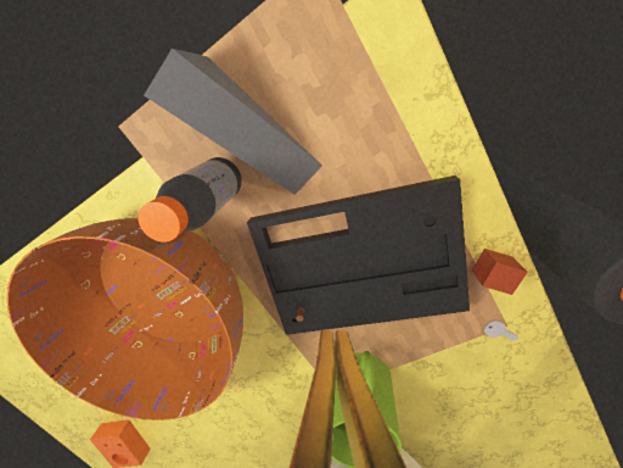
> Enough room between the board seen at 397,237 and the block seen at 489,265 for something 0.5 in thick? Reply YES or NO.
NO
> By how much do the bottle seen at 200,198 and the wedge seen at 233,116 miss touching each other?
0.7 in
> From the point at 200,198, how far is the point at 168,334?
10.4 in
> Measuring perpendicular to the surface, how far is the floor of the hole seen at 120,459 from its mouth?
0.4 in
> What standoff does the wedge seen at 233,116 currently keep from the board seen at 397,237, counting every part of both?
0.5 in
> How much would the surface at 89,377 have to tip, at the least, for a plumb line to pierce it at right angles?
86 deg
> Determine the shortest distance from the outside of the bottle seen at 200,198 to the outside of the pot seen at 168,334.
1.1 in
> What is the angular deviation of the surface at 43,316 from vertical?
6 deg
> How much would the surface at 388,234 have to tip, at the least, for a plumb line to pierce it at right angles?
0 deg
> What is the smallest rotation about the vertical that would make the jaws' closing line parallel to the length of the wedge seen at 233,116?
41 deg
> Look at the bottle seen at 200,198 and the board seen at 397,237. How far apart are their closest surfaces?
1.1 in
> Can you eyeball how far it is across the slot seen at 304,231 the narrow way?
1.0 in
